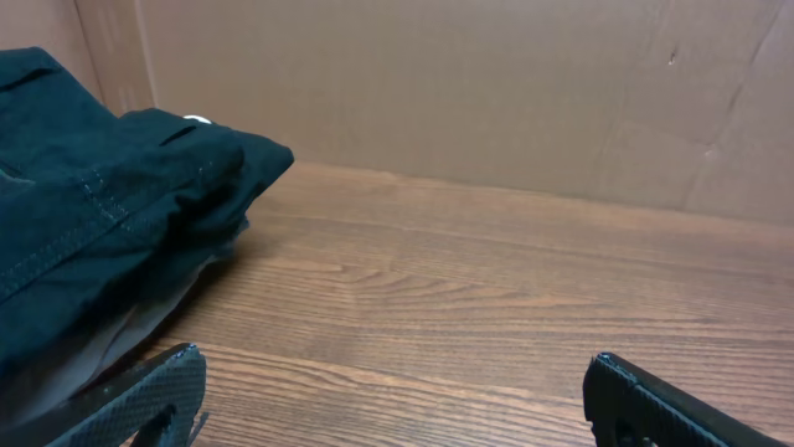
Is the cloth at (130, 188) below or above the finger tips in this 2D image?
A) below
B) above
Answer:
B) above
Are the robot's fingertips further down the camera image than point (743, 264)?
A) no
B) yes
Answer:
B) yes
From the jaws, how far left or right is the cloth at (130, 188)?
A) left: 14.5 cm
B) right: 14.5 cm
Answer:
A) left: 14.5 cm
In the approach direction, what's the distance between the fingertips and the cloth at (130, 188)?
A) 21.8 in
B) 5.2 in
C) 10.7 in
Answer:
B) 5.2 in
